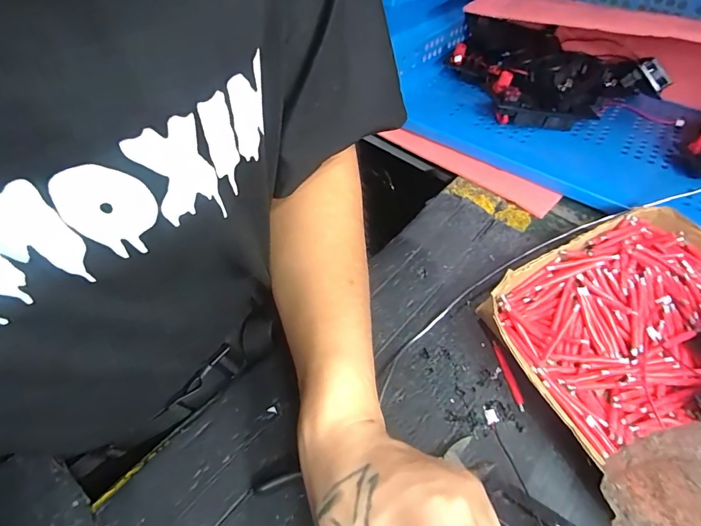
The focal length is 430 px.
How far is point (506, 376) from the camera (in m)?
0.334
